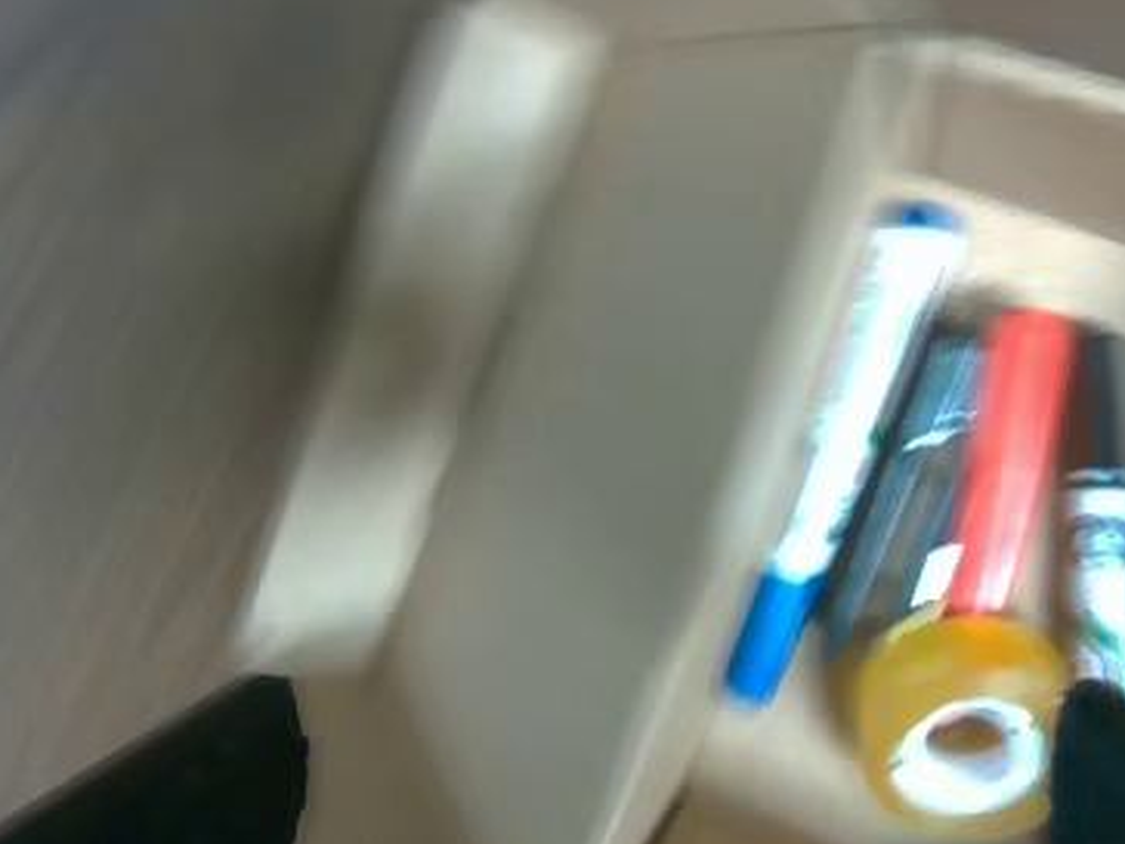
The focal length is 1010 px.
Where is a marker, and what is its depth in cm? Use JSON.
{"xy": [913, 264], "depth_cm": 26.5}
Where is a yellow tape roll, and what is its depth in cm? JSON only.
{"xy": [959, 681], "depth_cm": 23.8}
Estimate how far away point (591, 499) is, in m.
0.21
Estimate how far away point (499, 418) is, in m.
0.27
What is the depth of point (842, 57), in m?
0.18
